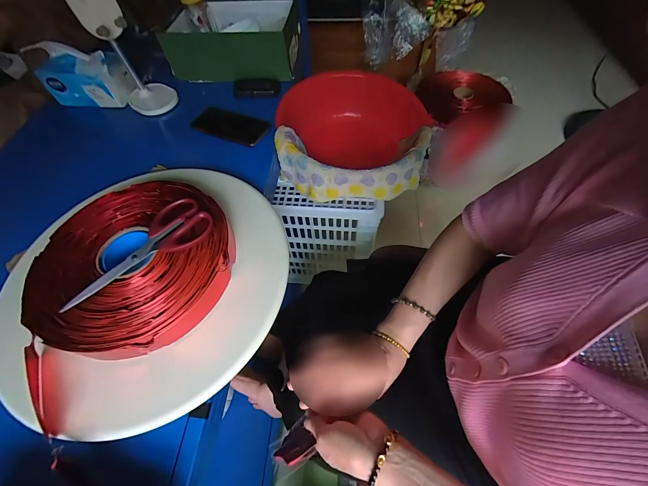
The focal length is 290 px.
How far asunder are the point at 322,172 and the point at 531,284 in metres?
0.40

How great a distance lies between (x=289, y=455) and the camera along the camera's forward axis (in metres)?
0.36

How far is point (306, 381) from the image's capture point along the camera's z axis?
351 mm

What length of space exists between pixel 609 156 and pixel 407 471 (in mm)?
322

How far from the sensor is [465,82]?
1134 millimetres

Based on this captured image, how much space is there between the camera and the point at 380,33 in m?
1.20

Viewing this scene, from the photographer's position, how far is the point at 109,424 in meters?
0.32

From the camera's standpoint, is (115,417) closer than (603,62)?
Yes

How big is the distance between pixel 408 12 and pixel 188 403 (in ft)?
4.61

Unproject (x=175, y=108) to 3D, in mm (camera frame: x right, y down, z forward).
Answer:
(-365, -329, 703)

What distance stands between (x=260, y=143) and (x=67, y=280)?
0.38 metres

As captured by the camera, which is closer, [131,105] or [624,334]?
[624,334]

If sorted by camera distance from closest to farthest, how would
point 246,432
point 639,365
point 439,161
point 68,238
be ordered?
point 639,365
point 68,238
point 246,432
point 439,161

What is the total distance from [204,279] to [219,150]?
350mm

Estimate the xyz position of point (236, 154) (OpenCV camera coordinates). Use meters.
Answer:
(-0.183, -0.185, 0.601)

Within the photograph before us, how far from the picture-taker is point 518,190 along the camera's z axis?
0.30 meters

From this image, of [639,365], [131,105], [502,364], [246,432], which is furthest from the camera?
[246,432]

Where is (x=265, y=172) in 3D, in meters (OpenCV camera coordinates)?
(-0.128, -0.153, 0.621)

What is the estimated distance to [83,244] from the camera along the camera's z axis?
16.03 inches

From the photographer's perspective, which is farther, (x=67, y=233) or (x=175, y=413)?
(x=67, y=233)

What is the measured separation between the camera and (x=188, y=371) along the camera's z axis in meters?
0.35

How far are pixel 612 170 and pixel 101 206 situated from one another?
597 mm

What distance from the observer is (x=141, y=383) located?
34.4cm
